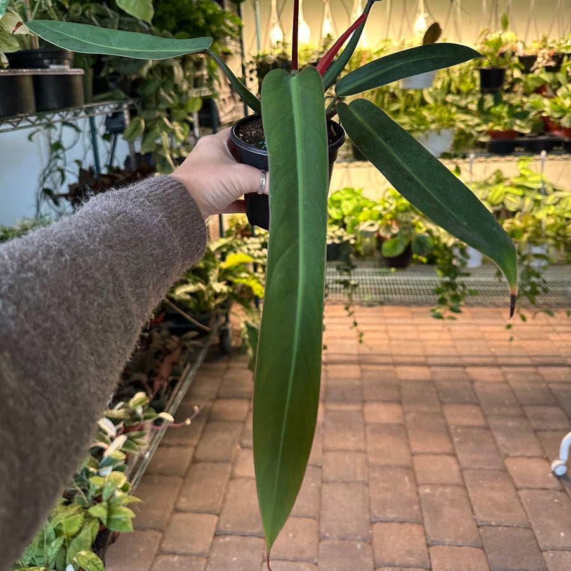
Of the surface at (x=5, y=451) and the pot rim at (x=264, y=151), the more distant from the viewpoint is the pot rim at (x=264, y=151).
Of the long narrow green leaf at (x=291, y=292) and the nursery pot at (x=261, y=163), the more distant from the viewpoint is the nursery pot.
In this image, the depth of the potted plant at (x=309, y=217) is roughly 60.0 cm.
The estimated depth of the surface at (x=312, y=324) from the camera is 59.6 cm.
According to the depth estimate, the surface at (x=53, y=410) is 56.8 cm from the camera.
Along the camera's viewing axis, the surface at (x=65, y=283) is 62.3 cm out.
